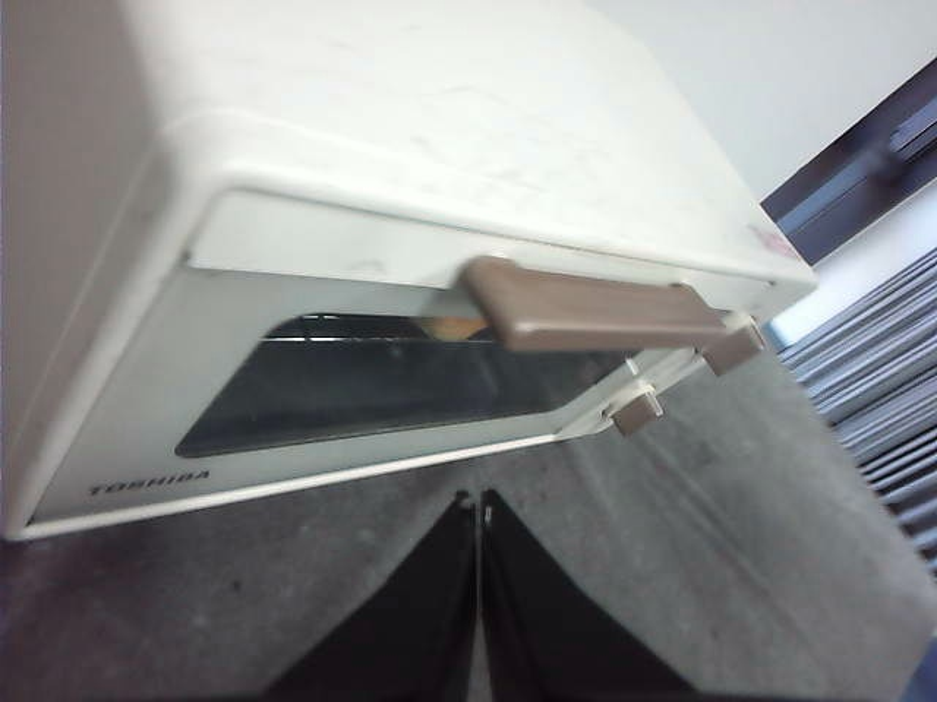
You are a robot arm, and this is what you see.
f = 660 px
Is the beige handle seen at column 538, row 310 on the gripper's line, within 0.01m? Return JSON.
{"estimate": false}
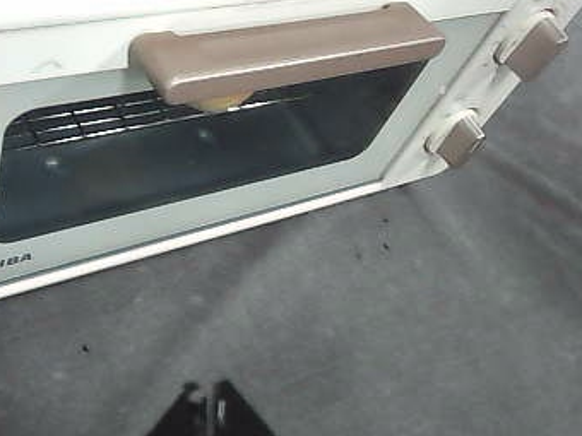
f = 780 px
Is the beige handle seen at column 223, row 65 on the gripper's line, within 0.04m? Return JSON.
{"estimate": true}
